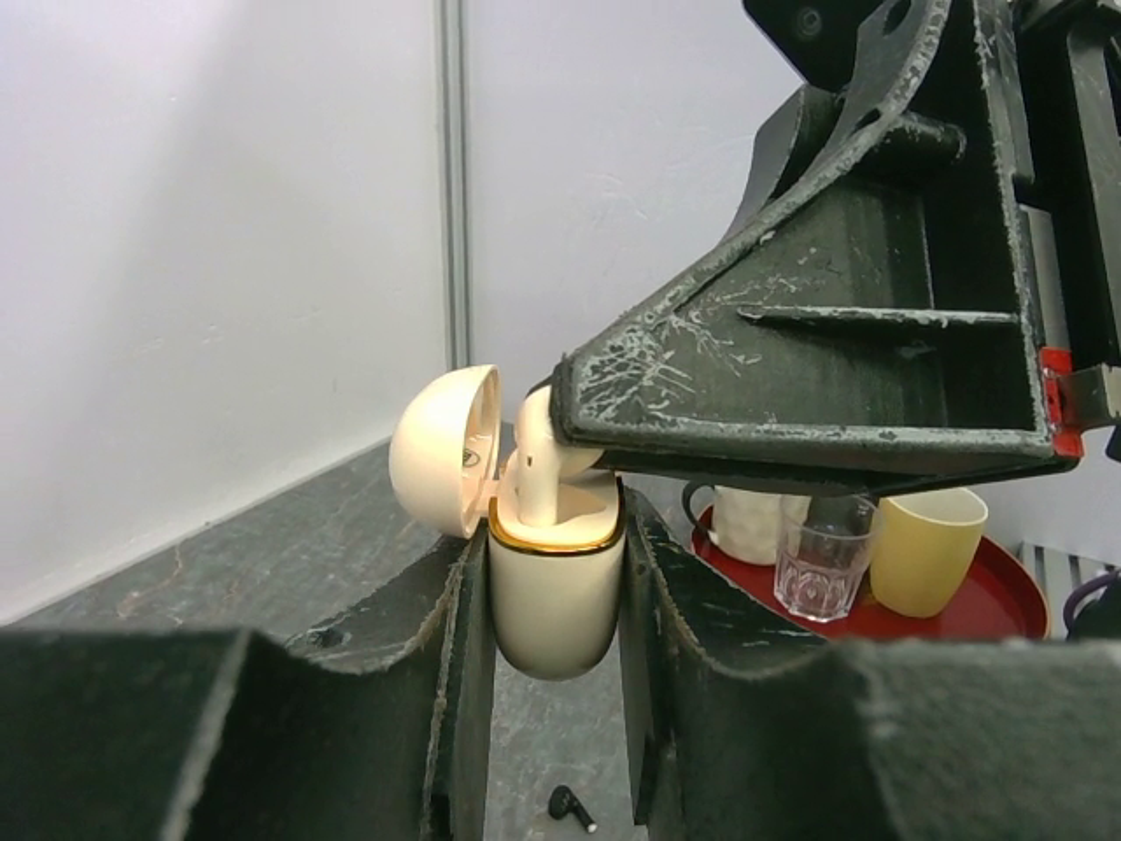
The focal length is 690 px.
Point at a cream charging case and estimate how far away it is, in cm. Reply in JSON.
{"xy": [554, 573], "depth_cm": 10.3}
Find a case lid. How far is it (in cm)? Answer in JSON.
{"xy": [445, 438], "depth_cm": 10.3}
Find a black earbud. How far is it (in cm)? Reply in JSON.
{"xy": [563, 805], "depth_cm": 40.8}
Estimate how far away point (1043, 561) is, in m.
0.676
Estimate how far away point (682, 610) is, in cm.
8.5
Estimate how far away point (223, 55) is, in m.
0.617
